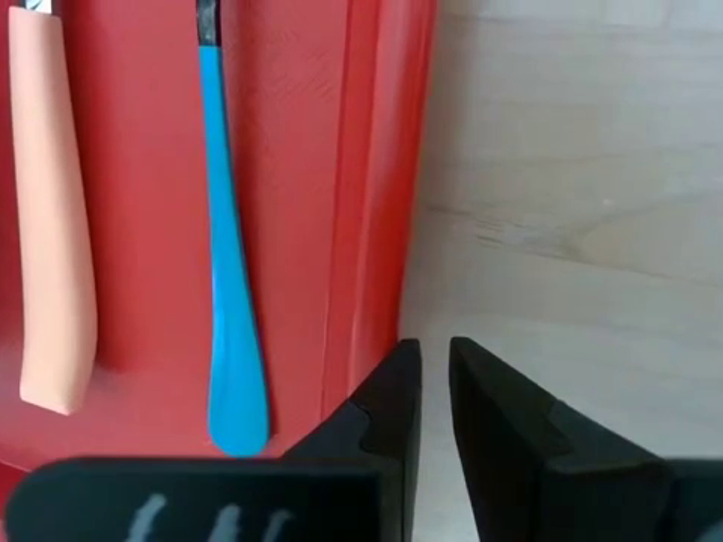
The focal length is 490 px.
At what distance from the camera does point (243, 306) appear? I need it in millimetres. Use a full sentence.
Point (243, 306) is at a depth of 132 millimetres.

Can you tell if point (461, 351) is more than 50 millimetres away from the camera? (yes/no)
yes

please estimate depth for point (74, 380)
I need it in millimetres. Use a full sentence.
The camera depth at point (74, 380) is 150 millimetres.

